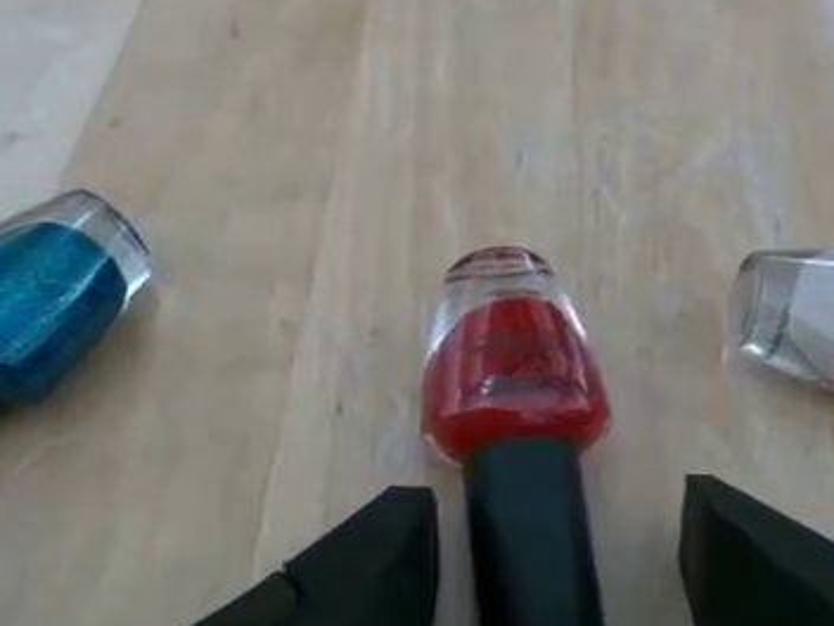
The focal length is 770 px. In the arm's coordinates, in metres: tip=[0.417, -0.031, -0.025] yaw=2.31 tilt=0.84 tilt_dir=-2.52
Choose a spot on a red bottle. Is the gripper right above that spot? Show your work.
Red bottle: at (517, 385)
Where the gripper would land: (551, 502)
Error right in the picture ≈ -0.006 m
Error up in the picture ≈ 0.012 m
Picture right, in the arm's axes = (cos(yaw), sin(yaw)) = (cos(2.31), sin(2.31)) = (-0.674, 0.739)
Picture up, in the arm's axes = (-sin(yaw), cos(yaw)) = (-0.739, -0.674)
Move = error right · picture right + error up · picture up = -0.006 · (-0.674, 0.739) + 0.012 · (-0.739, -0.674) = (-0.005, -0.013) m
Target = tip + move = (0.417, -0.031) + (-0.005, -0.013) = (0.412, -0.044) m
Length of the move = √((-0.005)² + (-0.013)²) = 0.014 m
Lined up (within 0.02 m)? 0.014 < 0.02, so yes
